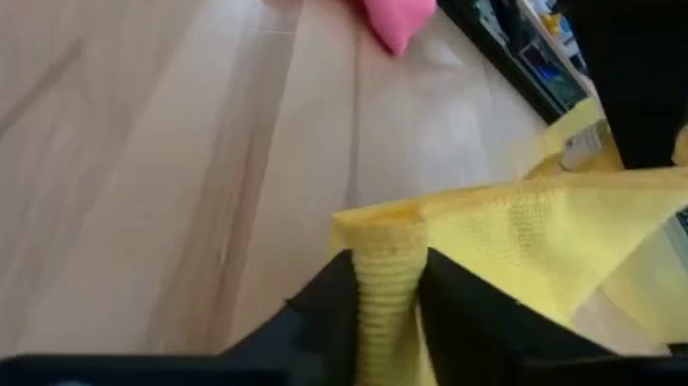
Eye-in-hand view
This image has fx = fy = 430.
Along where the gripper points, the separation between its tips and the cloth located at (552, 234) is 2.6 centimeters.
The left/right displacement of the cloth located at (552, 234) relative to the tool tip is 5.5 centimeters right.
